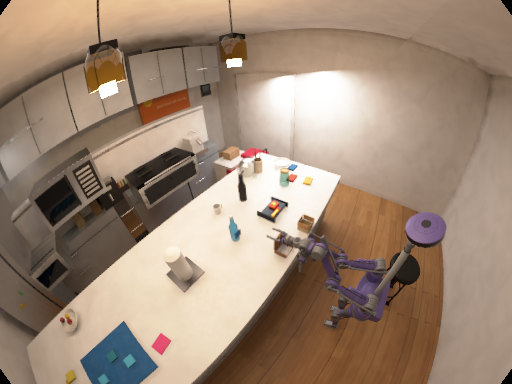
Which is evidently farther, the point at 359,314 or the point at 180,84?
the point at 180,84

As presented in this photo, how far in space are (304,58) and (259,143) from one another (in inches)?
90.45

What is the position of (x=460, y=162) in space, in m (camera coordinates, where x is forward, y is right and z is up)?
(1.876, 3.669, 0.529)

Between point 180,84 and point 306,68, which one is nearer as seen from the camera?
point 180,84

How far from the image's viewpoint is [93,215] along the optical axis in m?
2.10

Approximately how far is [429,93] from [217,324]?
13.289ft

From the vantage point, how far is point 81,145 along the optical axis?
220.7 cm

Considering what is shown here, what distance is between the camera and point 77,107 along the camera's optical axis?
1402 mm

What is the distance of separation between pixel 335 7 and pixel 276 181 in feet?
7.70

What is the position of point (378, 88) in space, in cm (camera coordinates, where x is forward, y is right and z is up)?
(234.3, 206.0, 174.1)

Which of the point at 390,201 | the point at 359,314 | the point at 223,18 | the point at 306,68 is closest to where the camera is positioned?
the point at 359,314

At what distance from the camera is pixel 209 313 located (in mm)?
1164

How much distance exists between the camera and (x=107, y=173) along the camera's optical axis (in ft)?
7.24

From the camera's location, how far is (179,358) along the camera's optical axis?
85.8 cm

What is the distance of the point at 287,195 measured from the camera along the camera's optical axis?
220.6 cm

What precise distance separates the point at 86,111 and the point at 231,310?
2.77 m

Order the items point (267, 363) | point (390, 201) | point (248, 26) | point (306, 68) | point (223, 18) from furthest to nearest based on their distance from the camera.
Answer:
point (390, 201) → point (306, 68) → point (248, 26) → point (223, 18) → point (267, 363)

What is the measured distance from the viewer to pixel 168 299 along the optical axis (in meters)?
1.24

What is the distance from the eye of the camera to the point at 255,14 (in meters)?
1.69

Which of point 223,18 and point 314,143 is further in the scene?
point 314,143

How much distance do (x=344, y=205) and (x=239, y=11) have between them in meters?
3.56

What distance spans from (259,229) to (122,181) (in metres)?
2.33

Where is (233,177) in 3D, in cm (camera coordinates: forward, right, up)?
(258.1, -31.2, 20.1)
